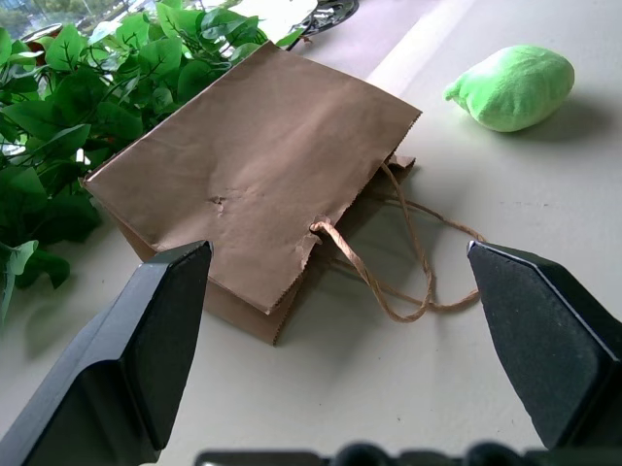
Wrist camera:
Tell me how far into the scene pixel (x=596, y=424) sits, measured from the camera.
[1] 6.4 centimetres
[2] 9.4 centimetres
Answer:
1
Next: pixel (x=545, y=277) or pixel (x=312, y=384), which is closer to the camera?
[1] pixel (x=312, y=384)
[2] pixel (x=545, y=277)
Answer:
2
Please give distance of pixel (x=312, y=384) from pixel (x=365, y=239).
[1] 5.5 centimetres
[2] 10.6 centimetres
Answer:
2
Pixel (x=545, y=277) to pixel (x=596, y=424), how far?
[1] 5.6 centimetres
[2] 1.2 centimetres
[3] 2.6 centimetres
[4] 12.1 centimetres
Answer:
3
How far is pixel (x=365, y=239) from me, looking through this camera?
[1] 64.0 centimetres
[2] 26.9 centimetres
[3] 17.4 centimetres
[4] 41.5 centimetres
Answer:
2
What distance is pixel (x=447, y=251) from the camera at?
[1] 24.8 centimetres
[2] 17.2 centimetres
Answer:
1
